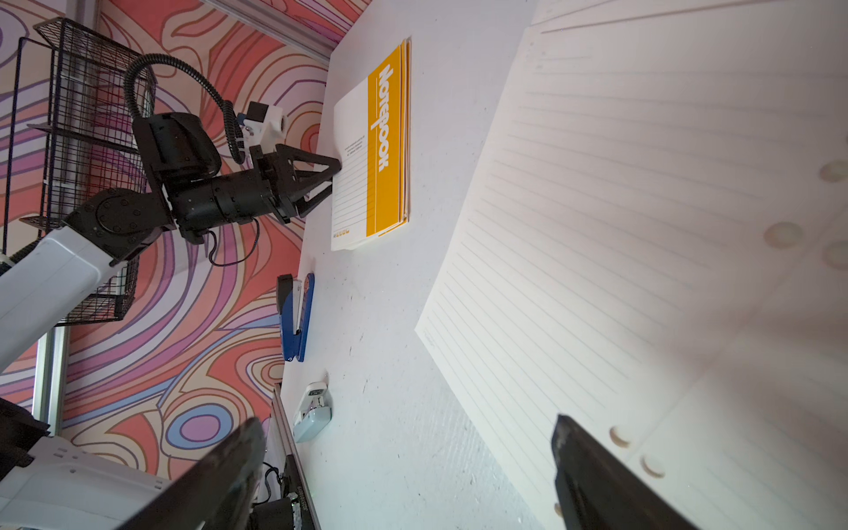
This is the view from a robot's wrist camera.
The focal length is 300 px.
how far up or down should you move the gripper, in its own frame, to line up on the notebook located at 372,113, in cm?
Move 8.0 centimeters up.

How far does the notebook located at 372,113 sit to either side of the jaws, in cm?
5.7 centimeters left.

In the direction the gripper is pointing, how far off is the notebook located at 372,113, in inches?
Looks like 14.8 inches.

